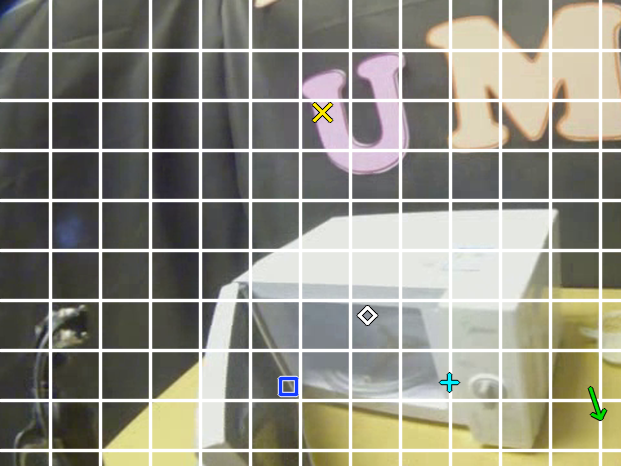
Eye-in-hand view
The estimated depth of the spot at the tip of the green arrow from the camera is 14 inches.
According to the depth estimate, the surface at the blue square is 25 inches from the camera.
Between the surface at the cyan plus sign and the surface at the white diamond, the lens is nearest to the surface at the cyan plus sign.
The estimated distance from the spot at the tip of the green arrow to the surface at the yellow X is 34 inches.
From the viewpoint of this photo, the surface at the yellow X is 36 inches away.
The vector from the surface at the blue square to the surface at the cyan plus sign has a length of 12 inches.
